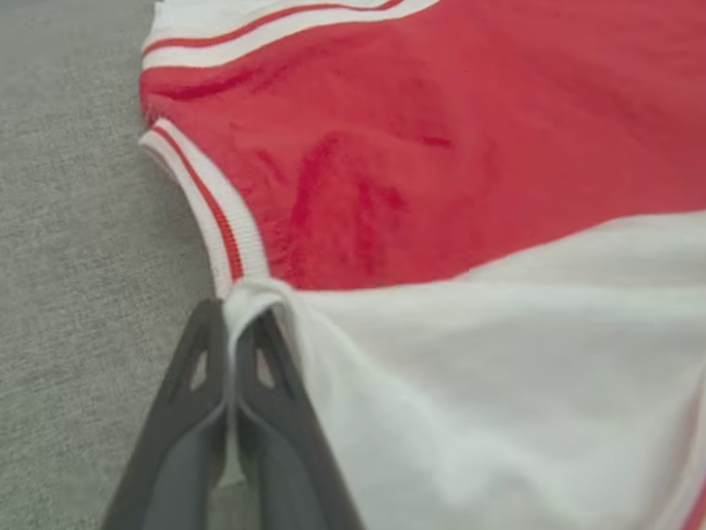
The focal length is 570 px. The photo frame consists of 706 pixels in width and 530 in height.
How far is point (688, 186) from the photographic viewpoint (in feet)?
0.593

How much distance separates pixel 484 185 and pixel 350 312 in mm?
67

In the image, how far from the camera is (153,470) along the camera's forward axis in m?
0.065

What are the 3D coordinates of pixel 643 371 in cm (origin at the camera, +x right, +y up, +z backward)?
(6.0, -2.3, -13.6)

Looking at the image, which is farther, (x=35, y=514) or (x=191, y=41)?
(x=191, y=41)

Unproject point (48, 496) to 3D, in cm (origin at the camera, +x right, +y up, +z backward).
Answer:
(-6.3, -4.9, -10.6)

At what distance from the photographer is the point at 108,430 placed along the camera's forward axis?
0.381 feet

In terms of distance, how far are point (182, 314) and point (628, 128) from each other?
5.68 inches

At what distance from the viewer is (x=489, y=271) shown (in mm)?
149

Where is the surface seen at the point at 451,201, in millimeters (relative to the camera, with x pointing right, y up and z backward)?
(25, 17, -164)

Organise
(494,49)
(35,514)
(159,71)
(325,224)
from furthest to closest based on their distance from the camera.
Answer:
1. (494,49)
2. (159,71)
3. (325,224)
4. (35,514)

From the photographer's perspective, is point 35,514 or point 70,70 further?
point 70,70

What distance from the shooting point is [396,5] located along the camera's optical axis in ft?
0.730

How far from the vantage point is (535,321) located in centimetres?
13.5

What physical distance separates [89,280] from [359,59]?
0.117 metres

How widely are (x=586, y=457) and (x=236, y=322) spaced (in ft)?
0.261

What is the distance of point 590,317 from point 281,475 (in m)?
0.091

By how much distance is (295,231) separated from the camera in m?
0.148

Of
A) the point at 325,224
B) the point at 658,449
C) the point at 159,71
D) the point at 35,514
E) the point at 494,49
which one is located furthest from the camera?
the point at 494,49

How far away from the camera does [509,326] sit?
133 millimetres

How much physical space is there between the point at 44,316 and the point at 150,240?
0.116 feet

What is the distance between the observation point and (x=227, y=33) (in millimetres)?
198

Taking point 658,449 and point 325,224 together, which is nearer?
point 658,449
